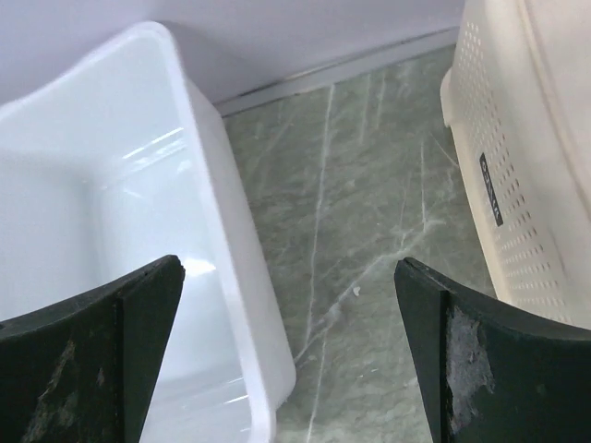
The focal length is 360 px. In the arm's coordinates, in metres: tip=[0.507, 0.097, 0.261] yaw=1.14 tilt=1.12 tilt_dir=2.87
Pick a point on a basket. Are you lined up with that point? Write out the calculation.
Basket: pixel (515, 88)
Spot straight below the gripper: (377, 283)
Error right in the picture: about 0.107 m
Error up in the picture: about 0.101 m
Picture right, in the arm's axes = (cos(yaw), sin(yaw)) = (cos(1.14), sin(1.14)) = (0.418, 0.909)
Picture up, in the arm's axes = (-sin(yaw), cos(yaw)) = (-0.909, 0.418)
Move = error right * picture right + error up * picture up = 0.107 * (0.418, 0.909) + 0.101 * (-0.909, 0.418) = (-0.047, 0.139) m
Target = tip + move = (0.507, 0.097) + (-0.047, 0.139) = (0.460, 0.236) m
Distance to move = sqrt((-0.047)^2 + 0.139^2) = 0.147 m
Lined up (within 0.02 m)? 0.147 >= 0.02, so no
